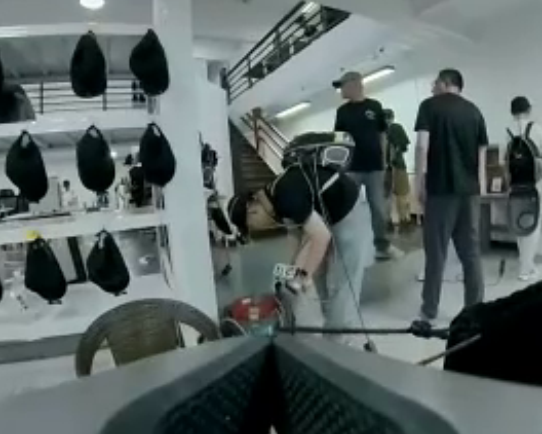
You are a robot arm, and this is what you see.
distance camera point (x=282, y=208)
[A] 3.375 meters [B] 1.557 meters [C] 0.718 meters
[B]
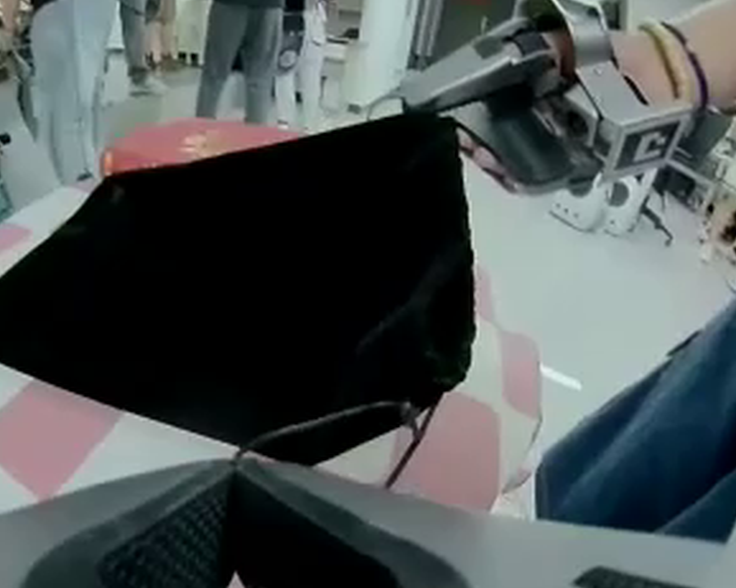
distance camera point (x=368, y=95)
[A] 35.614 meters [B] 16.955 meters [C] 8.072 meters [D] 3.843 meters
[D]
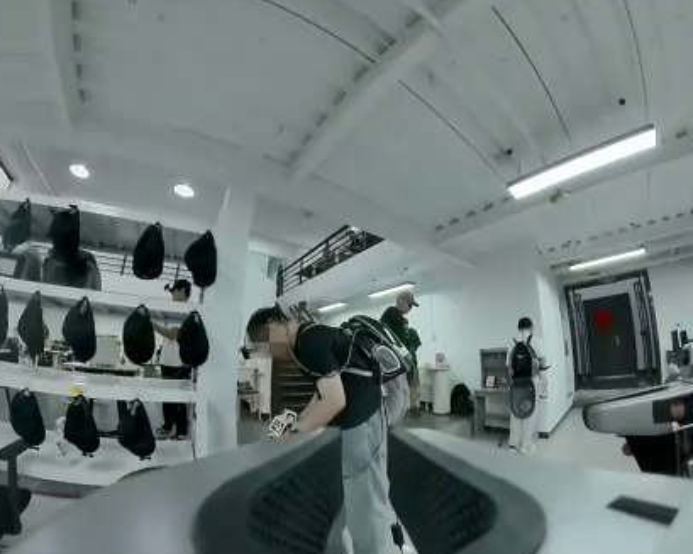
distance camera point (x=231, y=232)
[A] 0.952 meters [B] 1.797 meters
[B]
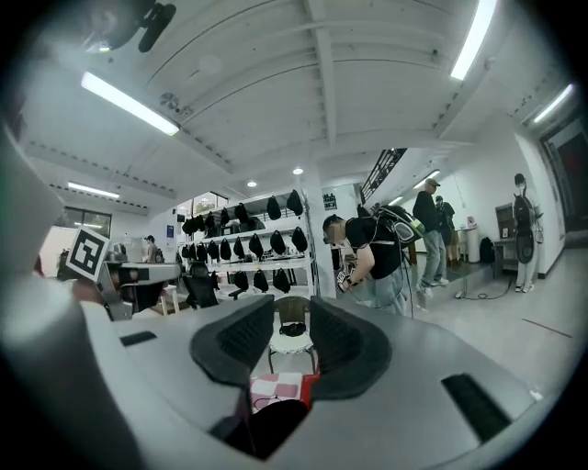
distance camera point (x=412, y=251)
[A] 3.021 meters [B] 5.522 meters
[A]
